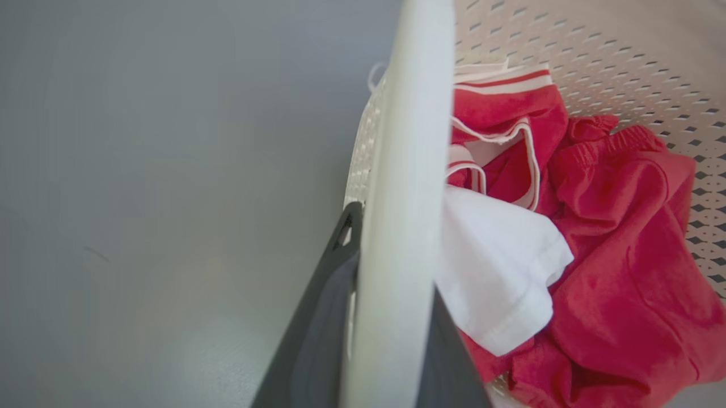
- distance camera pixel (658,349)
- 12.8 cm
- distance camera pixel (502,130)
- 16.6 cm
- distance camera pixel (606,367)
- 13.2 cm
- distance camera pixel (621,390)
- 12.7 cm
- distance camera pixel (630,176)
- 15.1 cm
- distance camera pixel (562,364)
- 14.2 cm
